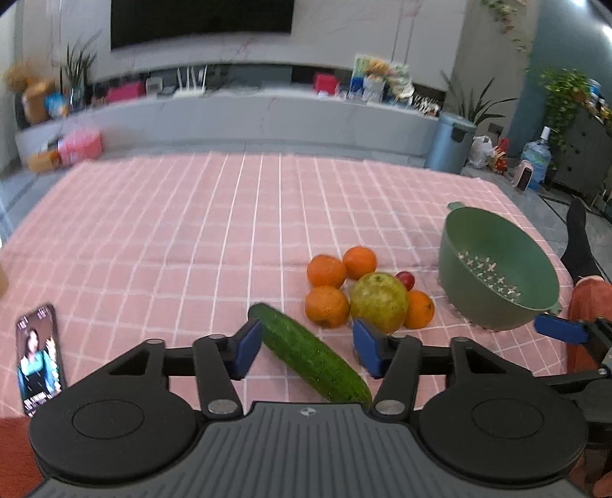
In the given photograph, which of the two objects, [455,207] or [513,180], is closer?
[455,207]

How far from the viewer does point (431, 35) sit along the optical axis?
136.0cm

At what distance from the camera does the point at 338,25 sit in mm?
1345

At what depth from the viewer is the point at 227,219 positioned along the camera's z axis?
1.369 feet

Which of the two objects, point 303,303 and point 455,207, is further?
point 455,207

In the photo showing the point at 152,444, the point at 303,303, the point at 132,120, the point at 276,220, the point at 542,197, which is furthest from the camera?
the point at 542,197

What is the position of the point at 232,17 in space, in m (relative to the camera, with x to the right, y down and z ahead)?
(-0.422, -1.387, 1.191)

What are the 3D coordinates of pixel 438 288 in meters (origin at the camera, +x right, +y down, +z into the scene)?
(0.181, 0.043, 0.355)

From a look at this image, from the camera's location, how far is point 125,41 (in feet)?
3.738

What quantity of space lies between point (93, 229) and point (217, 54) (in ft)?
5.379

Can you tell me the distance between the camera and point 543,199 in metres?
1.734

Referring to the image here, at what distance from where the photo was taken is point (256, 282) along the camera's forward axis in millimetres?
334

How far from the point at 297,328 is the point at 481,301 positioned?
202 mm

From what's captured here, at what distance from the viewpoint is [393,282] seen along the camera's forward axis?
267 millimetres

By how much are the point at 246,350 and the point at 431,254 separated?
1.188 feet

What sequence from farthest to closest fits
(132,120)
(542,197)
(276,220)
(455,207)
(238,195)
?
(542,197), (132,120), (238,195), (276,220), (455,207)

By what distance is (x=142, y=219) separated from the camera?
39.9cm

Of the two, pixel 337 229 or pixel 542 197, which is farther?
pixel 542 197

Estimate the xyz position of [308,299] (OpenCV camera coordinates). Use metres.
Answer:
(0.004, 0.044, 0.289)

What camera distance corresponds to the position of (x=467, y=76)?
1563 millimetres

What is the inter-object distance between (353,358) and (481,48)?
235.6 centimetres

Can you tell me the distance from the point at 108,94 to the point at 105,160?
511mm
